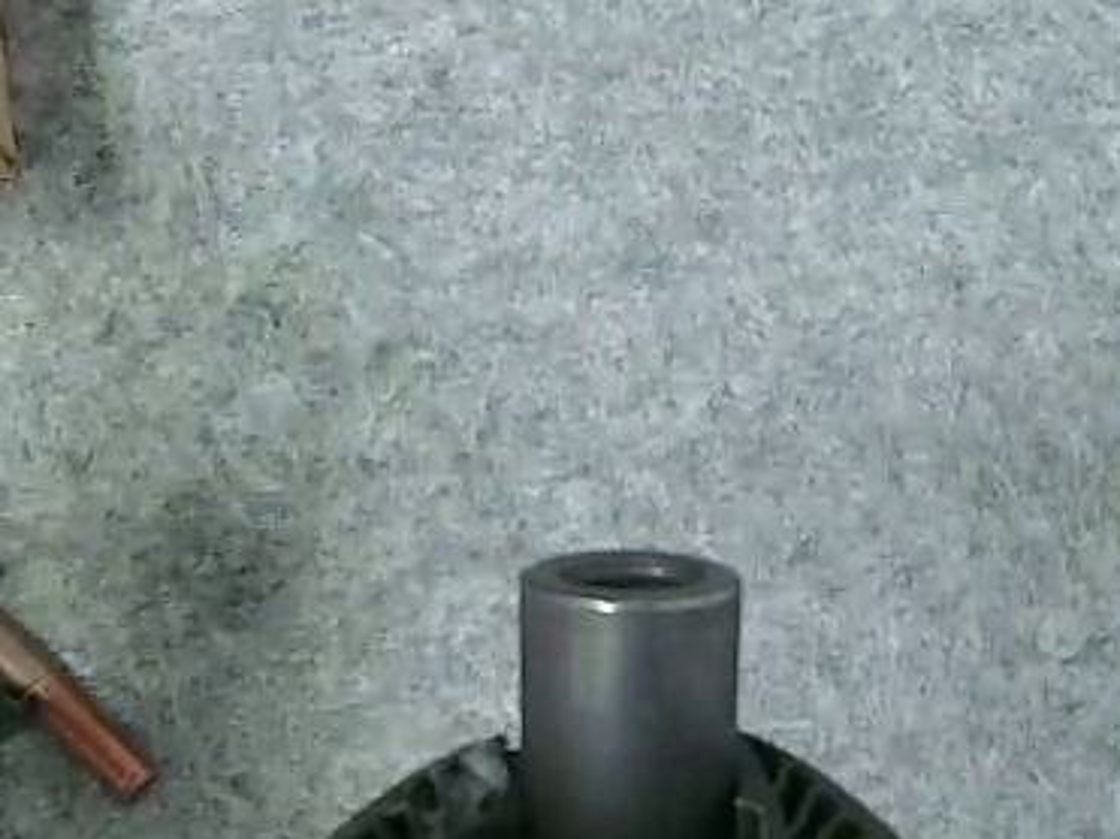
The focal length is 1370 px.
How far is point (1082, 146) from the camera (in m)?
0.33
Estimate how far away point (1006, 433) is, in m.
0.31
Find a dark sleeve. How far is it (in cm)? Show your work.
Location: (629, 698)
Endpoints: (520, 775), (734, 778)
Apparent size = √((734 − 520)² + (778 − 775)²) = 214 px
Physical size ≈ 2.0 cm
Distance from the camera = focal length × physical size / apparent size = 1370 × 2.0 / 214 = 12.8 cm
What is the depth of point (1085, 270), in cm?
32.3
